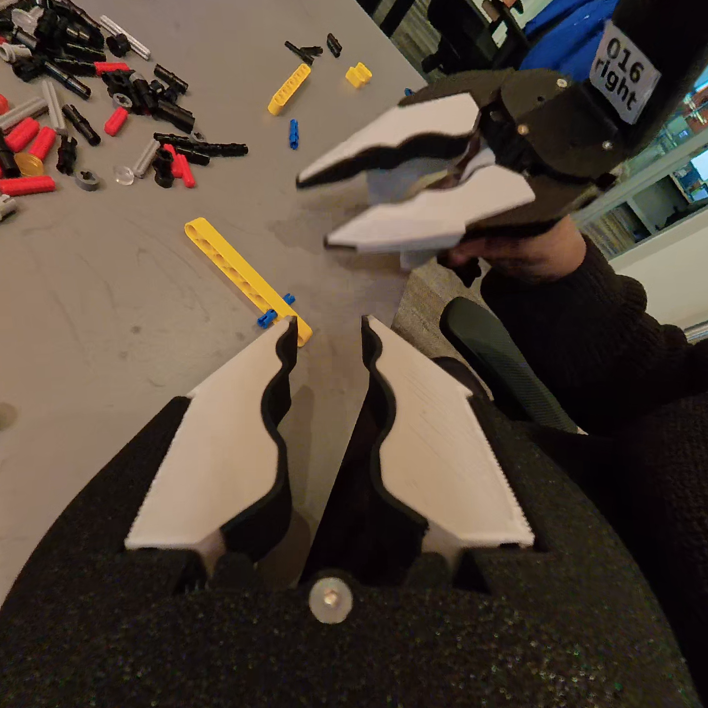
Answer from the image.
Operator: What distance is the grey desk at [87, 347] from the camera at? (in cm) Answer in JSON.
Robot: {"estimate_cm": 11.9}
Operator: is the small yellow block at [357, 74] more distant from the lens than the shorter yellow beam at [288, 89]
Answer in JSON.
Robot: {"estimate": true}
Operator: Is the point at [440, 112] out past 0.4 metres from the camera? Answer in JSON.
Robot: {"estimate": false}
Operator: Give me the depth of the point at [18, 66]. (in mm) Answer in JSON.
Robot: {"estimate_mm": 139}
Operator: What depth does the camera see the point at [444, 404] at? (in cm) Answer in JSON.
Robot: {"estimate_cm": 9.4}
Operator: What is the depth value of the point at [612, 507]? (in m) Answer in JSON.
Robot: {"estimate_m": 0.206}
